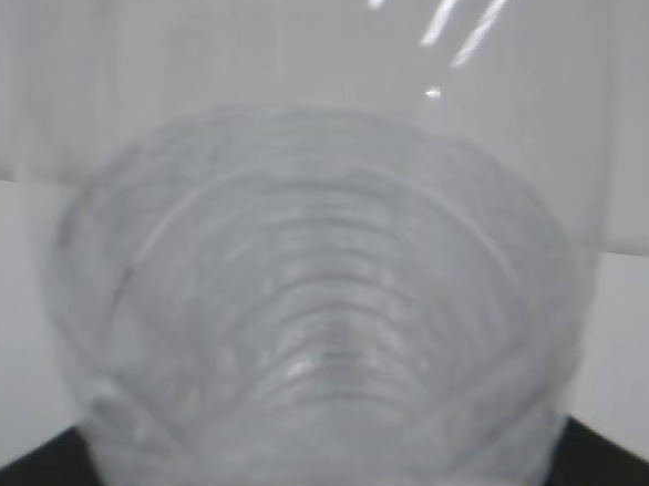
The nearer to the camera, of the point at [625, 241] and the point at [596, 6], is the point at [596, 6].
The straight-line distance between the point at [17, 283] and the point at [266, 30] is 241 mm.
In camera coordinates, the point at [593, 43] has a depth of 359 mm.
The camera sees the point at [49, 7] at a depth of 382 mm.
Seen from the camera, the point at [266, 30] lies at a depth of 368 mm.
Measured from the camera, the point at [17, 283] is 372 mm away.
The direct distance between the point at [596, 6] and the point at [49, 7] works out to 368 mm.
